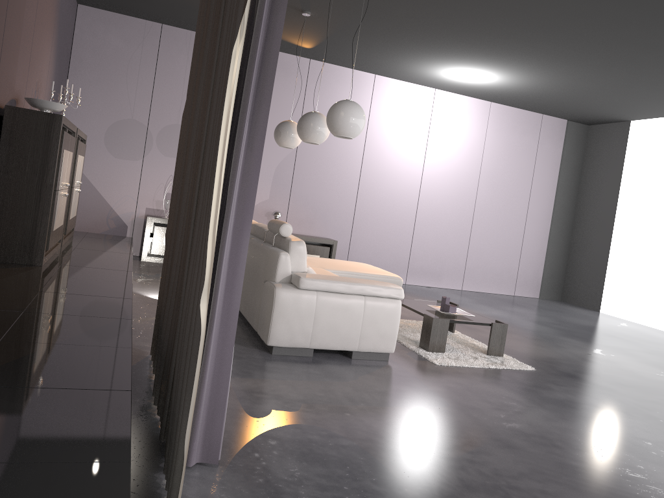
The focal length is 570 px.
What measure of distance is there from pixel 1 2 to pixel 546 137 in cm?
805

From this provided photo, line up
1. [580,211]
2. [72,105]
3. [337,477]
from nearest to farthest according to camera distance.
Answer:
[337,477], [72,105], [580,211]

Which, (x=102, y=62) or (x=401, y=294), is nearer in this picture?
(x=401, y=294)

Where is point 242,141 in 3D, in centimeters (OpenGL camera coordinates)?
(-32, 28, -204)

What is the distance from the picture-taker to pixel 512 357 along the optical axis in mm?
4771

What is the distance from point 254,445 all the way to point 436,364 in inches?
81.7

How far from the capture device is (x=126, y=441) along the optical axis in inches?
62.3

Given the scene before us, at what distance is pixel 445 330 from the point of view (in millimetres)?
4490

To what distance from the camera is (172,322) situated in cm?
247

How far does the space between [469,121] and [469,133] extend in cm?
18

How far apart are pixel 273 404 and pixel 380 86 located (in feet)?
20.7

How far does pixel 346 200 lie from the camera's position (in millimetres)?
8344

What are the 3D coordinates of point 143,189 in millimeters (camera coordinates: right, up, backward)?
(-2433, 400, -7417)

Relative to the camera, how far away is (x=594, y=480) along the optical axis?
8.30 ft

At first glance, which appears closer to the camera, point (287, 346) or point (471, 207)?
point (287, 346)

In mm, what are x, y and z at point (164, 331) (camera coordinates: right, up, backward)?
(-782, -515, -2681)

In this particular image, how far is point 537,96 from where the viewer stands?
819cm

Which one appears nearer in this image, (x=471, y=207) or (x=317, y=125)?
(x=317, y=125)

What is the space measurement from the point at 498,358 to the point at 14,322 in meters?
3.47

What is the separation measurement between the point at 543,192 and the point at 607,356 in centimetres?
449

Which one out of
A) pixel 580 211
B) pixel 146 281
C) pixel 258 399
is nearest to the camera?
pixel 258 399

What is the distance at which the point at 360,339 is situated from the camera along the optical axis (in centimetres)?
393

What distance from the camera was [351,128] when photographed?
4329mm
